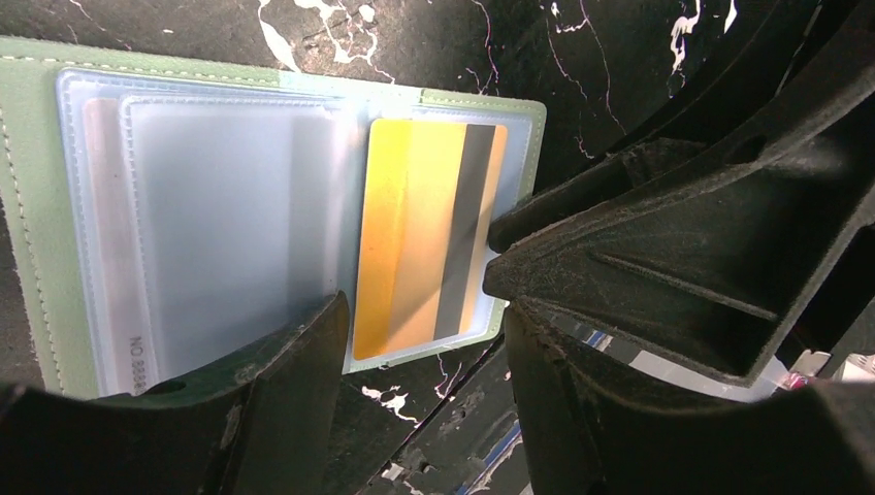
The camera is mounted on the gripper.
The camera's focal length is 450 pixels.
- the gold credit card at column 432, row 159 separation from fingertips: 4.9 cm
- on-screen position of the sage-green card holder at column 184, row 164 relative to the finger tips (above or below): above
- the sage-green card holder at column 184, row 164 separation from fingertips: 8.1 cm
